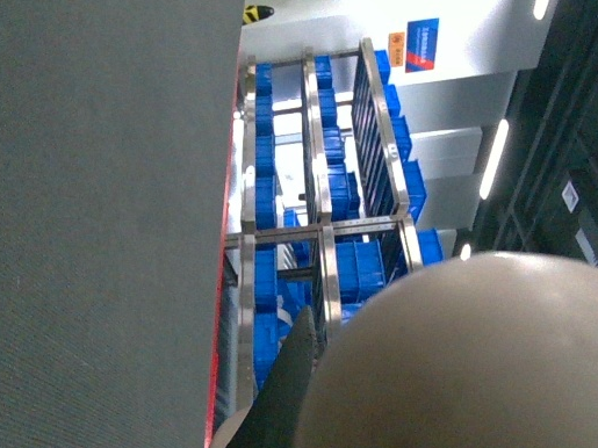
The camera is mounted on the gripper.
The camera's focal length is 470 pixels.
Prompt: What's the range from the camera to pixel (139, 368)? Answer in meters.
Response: About 0.386 m.

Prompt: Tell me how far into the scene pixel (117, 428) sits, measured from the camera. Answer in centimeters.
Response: About 34.0 cm.

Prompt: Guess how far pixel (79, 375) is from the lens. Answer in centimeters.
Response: About 30.3 cm.

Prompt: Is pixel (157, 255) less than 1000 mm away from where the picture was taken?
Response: Yes.

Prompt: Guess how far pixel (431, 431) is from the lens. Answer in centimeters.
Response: About 6.5 cm.

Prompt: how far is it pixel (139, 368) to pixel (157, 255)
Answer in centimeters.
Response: About 11.1 cm.

